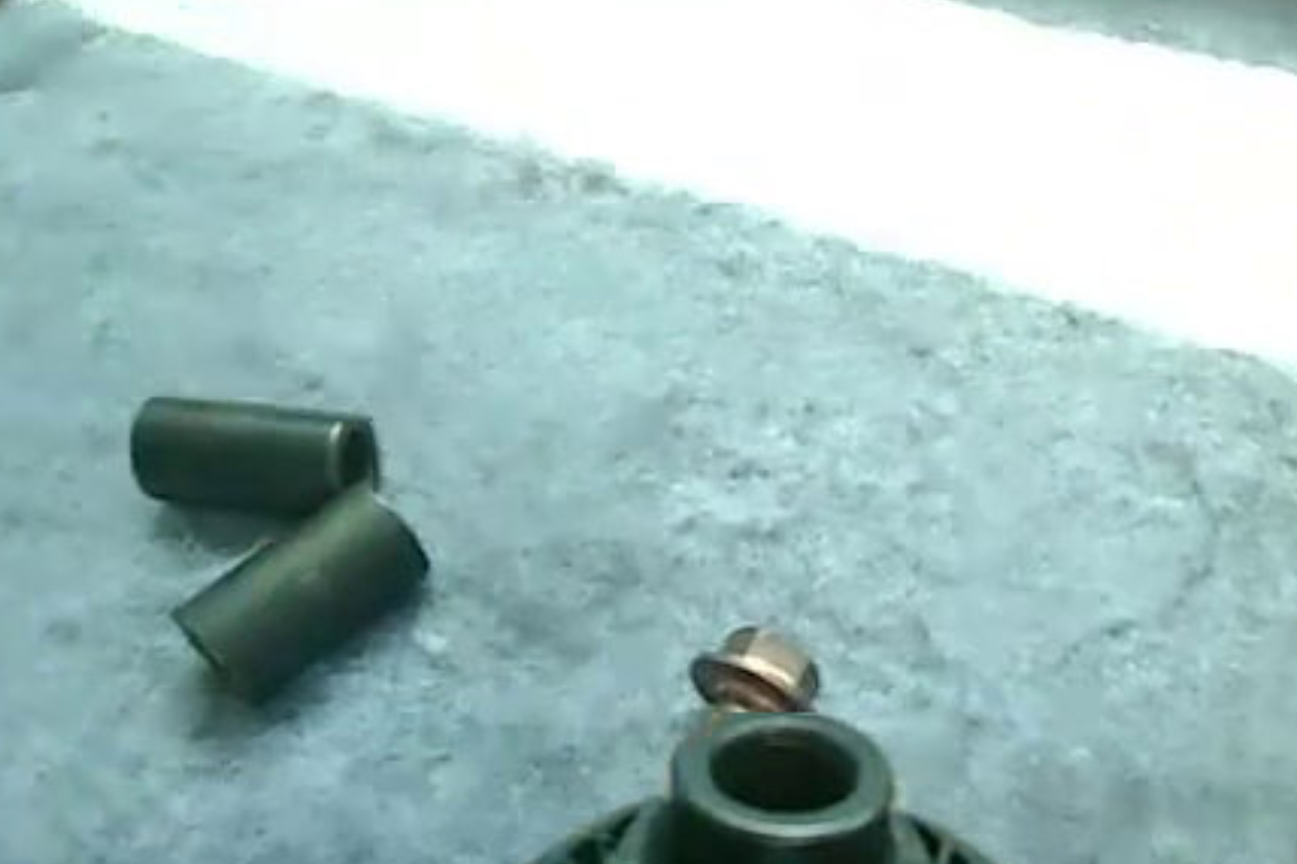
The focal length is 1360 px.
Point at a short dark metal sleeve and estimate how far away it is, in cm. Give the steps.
Pixel: (198, 453)
Edges: (250, 510), (260, 404)
Span in pixels = √((260 − 250)² + (510 − 404)²) = 106 px
Real span ≈ 1.7 cm
Distance = focal length × real span ÷ span in pixels = 1360 × 1.7 ÷ 106 = 21.8 cm
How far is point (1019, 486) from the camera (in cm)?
23.5
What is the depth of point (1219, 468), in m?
0.238
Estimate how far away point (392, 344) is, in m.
0.254
